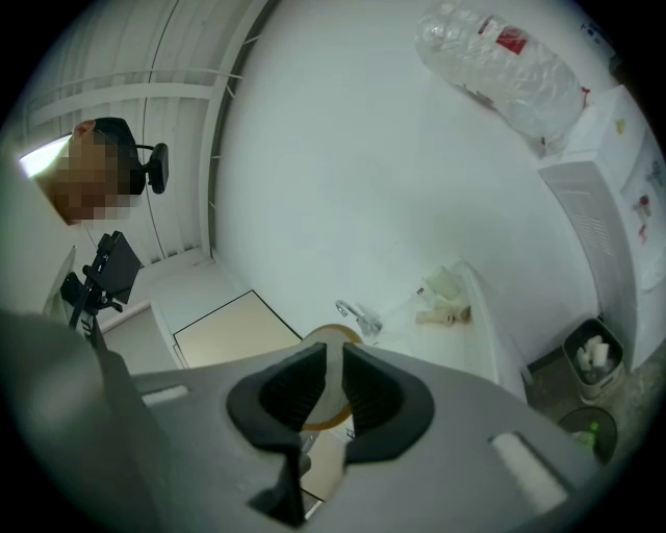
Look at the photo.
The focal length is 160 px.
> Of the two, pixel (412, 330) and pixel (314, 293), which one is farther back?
Pixel (314, 293).
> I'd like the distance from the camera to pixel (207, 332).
106.0 centimeters.
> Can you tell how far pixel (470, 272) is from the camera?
41.5 centimeters.
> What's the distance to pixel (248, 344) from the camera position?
113.3 centimeters.
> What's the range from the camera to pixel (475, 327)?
24.6 centimeters.
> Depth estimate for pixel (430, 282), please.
46.7 centimeters.
